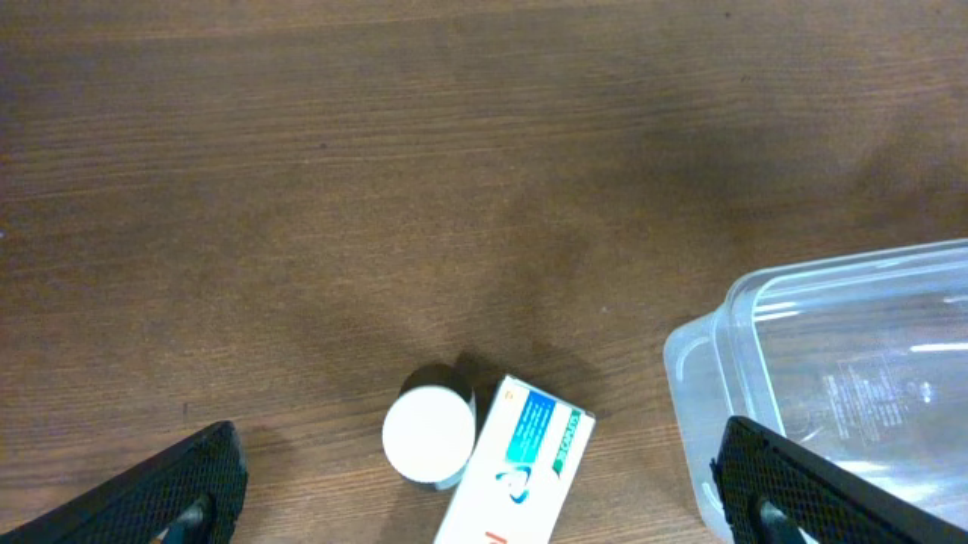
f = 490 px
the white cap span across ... 0.029 meters.
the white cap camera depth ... 0.158 meters.
